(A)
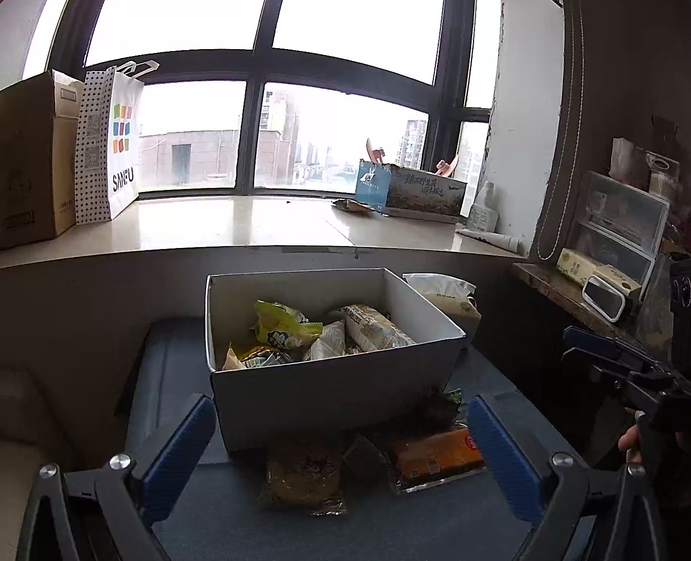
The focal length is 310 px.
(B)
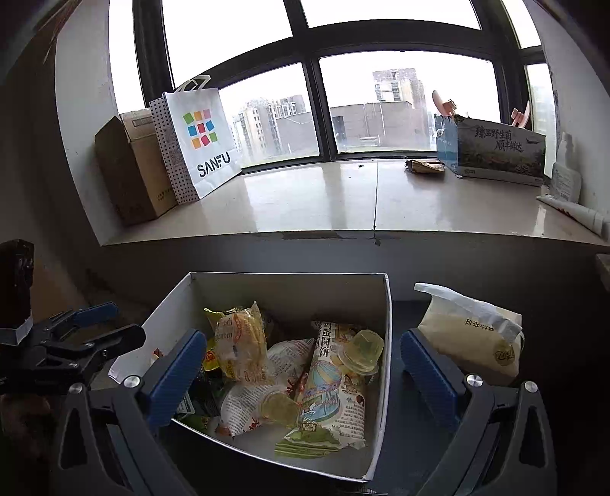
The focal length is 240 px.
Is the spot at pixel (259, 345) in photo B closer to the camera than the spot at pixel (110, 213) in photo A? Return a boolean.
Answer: True
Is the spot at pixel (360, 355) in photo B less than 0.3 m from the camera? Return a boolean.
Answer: True
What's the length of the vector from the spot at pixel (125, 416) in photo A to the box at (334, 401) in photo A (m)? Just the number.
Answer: 0.574
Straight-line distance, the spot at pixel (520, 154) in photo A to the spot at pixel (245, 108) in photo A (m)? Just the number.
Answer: 0.880
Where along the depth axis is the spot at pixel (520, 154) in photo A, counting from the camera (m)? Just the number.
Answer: 0.771
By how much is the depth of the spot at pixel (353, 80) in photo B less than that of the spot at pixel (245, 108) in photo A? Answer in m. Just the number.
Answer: 0.242
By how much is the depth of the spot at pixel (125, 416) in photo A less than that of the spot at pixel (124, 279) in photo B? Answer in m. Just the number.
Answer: 0.176
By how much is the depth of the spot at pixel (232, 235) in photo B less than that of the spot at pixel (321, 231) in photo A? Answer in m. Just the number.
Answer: 0.245
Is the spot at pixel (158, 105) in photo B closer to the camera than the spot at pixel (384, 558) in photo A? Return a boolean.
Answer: False
